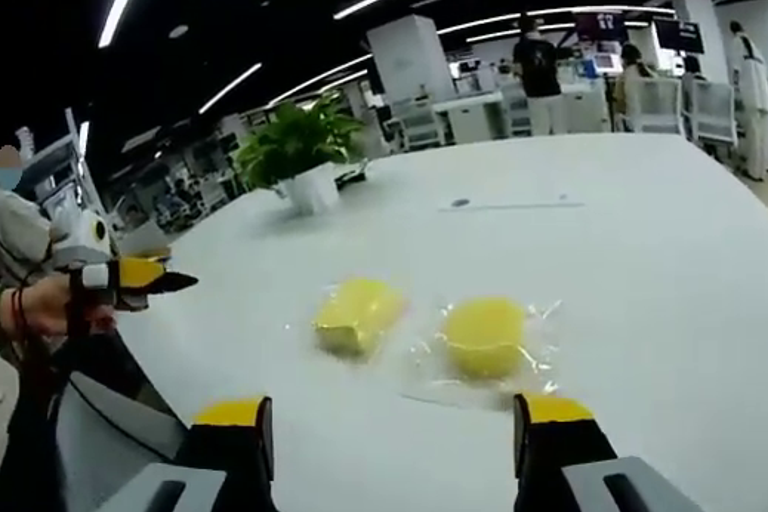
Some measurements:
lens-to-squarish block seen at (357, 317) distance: 34.8 cm
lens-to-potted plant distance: 77.9 cm
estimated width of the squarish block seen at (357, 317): 8.6 cm
